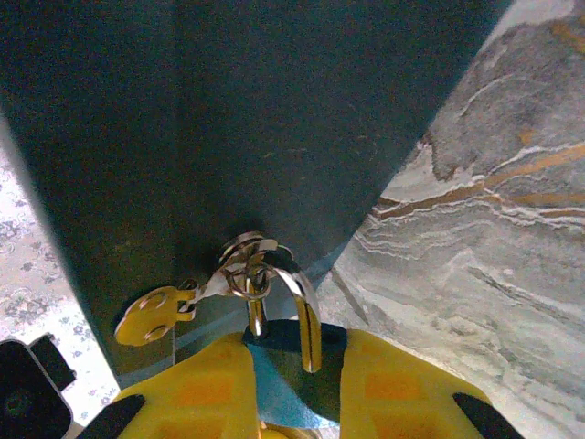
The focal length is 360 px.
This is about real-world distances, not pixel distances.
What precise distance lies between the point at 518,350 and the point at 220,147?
0.254 ft

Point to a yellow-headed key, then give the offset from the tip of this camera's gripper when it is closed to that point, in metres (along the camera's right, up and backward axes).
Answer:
(151, 315), offset (-0.035, 0.012, 0.008)

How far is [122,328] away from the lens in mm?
83

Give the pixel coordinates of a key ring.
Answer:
(245,275)

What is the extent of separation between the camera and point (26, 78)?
0.134ft

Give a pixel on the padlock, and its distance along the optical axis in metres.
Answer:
(291, 361), 0.087 metres

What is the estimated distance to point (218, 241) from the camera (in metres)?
0.082

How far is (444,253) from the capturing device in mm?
87

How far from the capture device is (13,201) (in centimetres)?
50.2

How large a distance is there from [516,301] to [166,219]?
7.4 cm

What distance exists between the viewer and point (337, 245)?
116 mm

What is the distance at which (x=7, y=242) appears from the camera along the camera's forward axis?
0.494 meters

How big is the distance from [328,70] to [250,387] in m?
0.059

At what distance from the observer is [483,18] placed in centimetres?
6.2

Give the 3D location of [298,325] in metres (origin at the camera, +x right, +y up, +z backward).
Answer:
(0.001, -0.028, -0.095)

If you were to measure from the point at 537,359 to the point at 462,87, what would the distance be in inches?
2.35

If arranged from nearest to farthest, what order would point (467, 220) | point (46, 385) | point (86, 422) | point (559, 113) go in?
point (559, 113), point (467, 220), point (46, 385), point (86, 422)

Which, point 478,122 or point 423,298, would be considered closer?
point 478,122

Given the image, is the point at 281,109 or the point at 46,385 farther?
the point at 46,385

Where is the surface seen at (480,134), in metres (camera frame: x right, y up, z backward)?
(0.037, 0.017, -0.071)
